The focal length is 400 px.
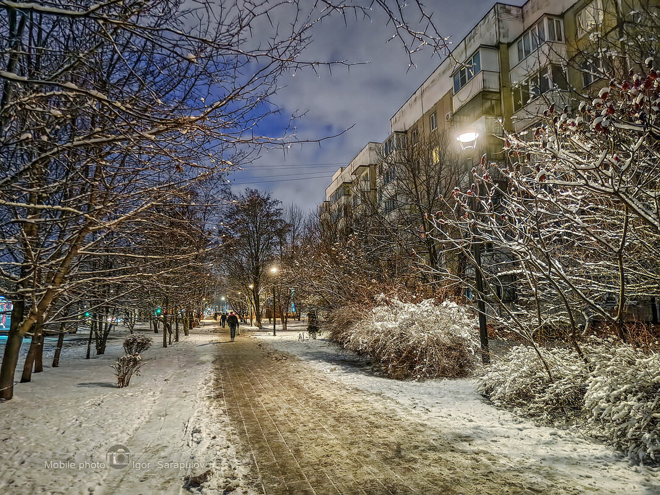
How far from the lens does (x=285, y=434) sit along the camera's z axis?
5.66m

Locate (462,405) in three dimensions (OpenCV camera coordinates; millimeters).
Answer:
(2333, 2773, 6996)

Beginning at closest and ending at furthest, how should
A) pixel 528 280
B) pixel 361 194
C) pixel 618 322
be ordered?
pixel 618 322, pixel 528 280, pixel 361 194

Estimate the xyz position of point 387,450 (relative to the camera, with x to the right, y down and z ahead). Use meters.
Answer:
(0.72, 2.52, 4.92)

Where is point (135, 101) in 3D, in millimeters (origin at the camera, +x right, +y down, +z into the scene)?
(-1751, -1320, 3582)

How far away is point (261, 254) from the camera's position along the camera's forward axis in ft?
119

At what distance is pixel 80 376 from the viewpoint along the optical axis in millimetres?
10094

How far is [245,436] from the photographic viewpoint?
560cm

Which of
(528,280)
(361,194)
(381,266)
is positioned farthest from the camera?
(361,194)

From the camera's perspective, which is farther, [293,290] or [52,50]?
[293,290]

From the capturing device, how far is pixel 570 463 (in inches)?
173

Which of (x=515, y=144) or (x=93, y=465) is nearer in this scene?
(x=93, y=465)

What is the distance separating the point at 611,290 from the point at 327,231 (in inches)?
726

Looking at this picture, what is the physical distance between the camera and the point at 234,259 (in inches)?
1446

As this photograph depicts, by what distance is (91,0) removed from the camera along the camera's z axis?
396 centimetres

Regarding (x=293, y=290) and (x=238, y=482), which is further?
(x=293, y=290)

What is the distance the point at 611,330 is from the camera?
7.06 meters

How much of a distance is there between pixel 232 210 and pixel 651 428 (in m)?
28.9

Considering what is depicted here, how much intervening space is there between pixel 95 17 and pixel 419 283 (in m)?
11.6

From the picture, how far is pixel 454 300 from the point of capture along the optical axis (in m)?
12.6

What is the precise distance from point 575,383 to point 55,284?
834 centimetres

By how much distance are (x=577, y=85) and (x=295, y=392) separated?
17.2 m

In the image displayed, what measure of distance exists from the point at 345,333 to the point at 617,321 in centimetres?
889
